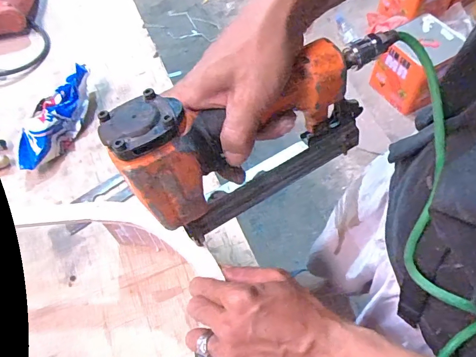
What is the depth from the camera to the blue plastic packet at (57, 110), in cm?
59.3
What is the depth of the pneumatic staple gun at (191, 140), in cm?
35.0
